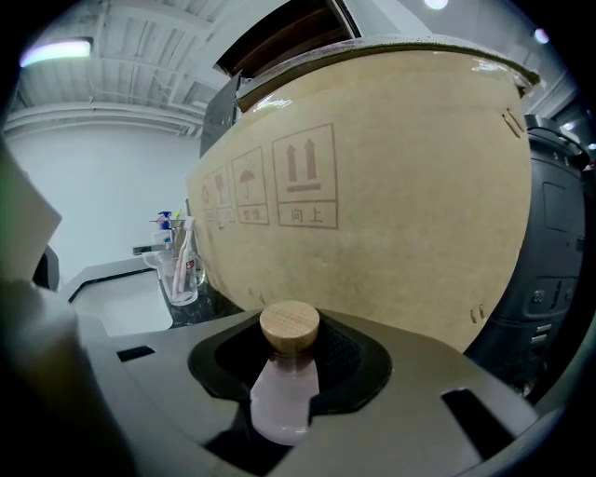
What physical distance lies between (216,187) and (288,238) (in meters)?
0.134

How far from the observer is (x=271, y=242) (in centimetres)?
13.3

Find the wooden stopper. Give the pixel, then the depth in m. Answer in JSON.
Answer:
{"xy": [291, 326], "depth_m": 0.073}

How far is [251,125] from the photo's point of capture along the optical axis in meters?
0.106

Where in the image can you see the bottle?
(285,382)

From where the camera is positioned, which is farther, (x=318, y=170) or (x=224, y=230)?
(x=224, y=230)

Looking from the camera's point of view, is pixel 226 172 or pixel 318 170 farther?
pixel 226 172

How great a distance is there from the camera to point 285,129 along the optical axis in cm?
9.1

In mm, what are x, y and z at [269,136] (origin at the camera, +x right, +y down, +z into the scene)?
(-22, -83, 100)

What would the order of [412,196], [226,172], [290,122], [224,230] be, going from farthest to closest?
[224,230] > [226,172] > [290,122] > [412,196]

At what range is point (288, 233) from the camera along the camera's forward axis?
11.8cm

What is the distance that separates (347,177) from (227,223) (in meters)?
0.156

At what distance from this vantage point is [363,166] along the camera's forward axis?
2.85 inches

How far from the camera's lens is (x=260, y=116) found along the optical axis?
0.099 meters

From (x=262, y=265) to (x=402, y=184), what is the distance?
144 mm

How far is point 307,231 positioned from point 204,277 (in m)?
0.328

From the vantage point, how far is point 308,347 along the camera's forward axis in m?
0.074

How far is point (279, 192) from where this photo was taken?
111 millimetres

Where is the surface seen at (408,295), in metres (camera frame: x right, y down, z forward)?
(0.075, 0.039, 0.076)
